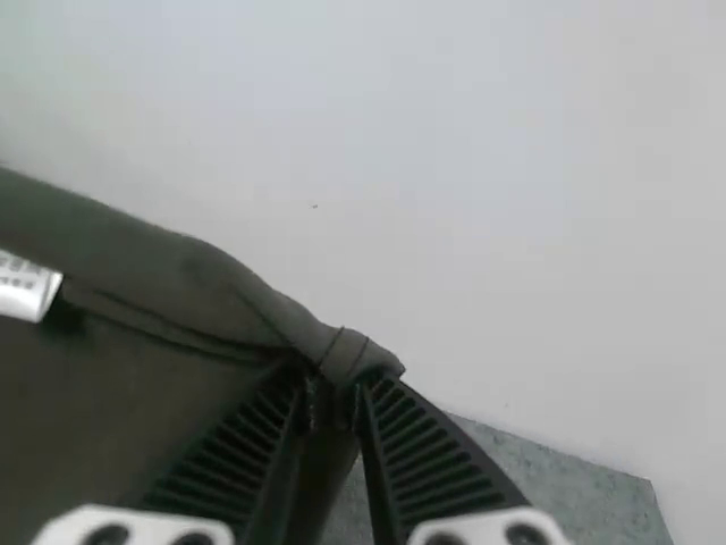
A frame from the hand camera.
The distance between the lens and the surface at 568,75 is 29.7 centimetres.
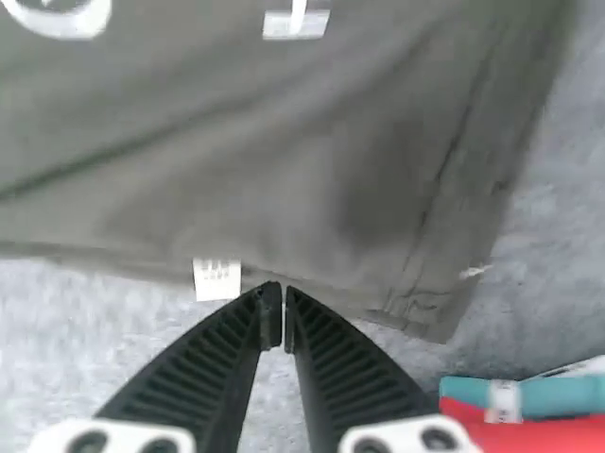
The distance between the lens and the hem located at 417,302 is 16.8 centimetres.
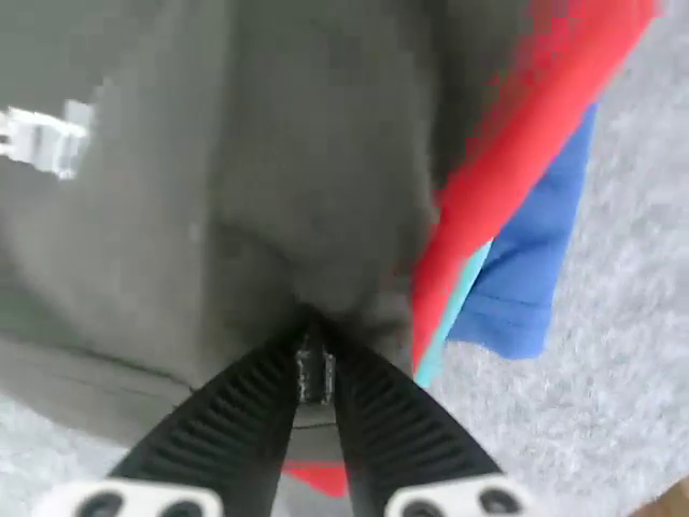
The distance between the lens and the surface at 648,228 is 18.2 centimetres.
